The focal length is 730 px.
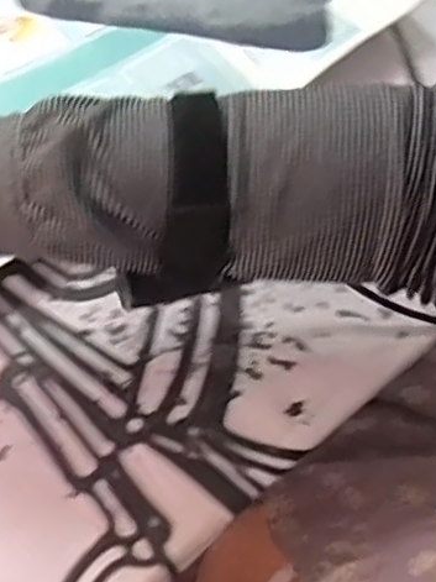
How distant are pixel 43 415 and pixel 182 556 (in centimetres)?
10.1

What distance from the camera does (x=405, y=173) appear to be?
29.7 centimetres

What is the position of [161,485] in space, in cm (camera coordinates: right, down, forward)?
(-3.1, 9.9, 39.4)

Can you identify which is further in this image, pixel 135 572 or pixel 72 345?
pixel 72 345

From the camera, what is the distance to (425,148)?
0.980ft

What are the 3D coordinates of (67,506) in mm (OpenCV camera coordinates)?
(-78, 108, 383)

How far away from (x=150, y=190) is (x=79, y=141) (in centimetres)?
3.6

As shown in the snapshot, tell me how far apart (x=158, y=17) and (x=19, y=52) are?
10.5 centimetres

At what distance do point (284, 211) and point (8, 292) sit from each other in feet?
0.632

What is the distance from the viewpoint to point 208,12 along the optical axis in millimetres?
524

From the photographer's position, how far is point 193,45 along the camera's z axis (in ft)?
1.646

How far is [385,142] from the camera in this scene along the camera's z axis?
0.297 meters

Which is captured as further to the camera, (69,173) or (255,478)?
(255,478)

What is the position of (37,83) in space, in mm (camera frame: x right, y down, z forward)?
(-124, -142, 478)

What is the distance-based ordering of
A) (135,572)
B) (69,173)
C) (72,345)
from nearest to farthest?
1. (69,173)
2. (135,572)
3. (72,345)

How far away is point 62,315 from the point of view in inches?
16.59

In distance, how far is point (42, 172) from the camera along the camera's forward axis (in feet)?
0.961

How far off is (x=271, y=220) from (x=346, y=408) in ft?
0.505

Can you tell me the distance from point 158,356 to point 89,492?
8.1 centimetres

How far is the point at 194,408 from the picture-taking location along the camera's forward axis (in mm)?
411

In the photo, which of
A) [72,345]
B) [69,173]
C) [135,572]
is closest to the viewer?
[69,173]

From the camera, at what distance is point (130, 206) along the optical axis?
0.981ft
